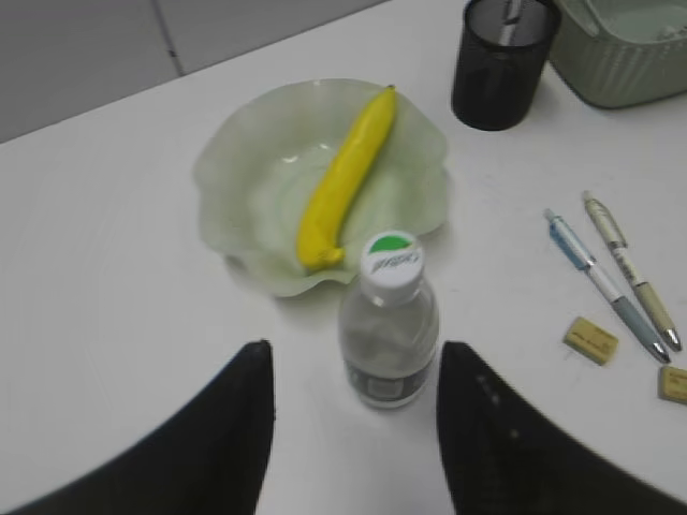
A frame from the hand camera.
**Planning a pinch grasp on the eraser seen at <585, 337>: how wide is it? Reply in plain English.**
Best guess: 0.9 inches.

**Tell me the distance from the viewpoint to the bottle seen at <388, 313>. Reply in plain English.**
Somewhere near 10.4 inches.

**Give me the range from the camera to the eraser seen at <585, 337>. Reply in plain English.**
The depth is 15.1 inches.

